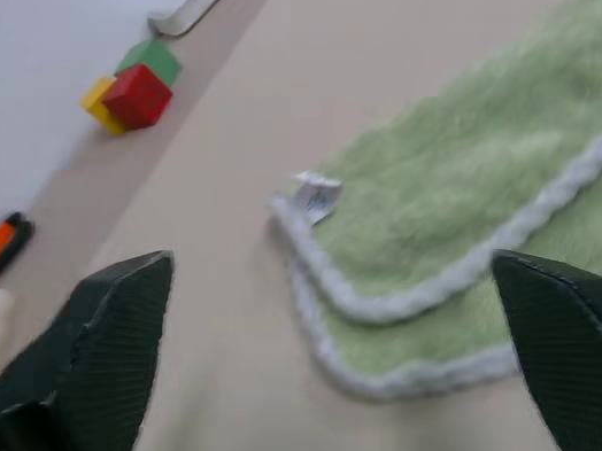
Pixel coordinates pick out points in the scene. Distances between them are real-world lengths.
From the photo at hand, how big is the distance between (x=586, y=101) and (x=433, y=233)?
7.4 cm

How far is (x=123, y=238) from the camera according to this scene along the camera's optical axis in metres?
0.313

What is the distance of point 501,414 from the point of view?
124 mm

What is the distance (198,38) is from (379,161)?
341 millimetres

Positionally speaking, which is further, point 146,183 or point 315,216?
point 146,183

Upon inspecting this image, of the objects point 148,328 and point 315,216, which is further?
point 315,216

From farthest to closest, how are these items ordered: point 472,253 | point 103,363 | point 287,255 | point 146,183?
point 146,183
point 287,255
point 472,253
point 103,363

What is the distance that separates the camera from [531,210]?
0.506 feet

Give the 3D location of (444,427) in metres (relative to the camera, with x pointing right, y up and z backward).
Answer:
(0.041, -0.058, -0.131)

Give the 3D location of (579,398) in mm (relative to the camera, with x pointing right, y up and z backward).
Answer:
(44, -27, -71)

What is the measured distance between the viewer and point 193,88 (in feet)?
1.308

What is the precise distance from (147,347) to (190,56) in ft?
1.389

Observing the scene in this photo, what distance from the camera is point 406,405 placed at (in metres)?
0.140

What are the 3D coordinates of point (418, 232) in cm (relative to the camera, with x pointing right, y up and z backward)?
(4.4, -0.3, -17.0)

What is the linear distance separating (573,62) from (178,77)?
0.356 m

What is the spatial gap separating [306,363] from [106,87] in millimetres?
353

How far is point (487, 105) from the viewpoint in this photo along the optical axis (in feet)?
0.628

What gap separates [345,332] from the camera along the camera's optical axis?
168mm

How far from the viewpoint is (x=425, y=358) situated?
0.477 ft

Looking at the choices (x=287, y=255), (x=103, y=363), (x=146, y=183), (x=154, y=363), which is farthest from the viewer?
(x=146, y=183)

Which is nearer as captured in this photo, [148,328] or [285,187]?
[148,328]

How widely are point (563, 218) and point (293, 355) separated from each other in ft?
0.347

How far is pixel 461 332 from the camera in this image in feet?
0.473
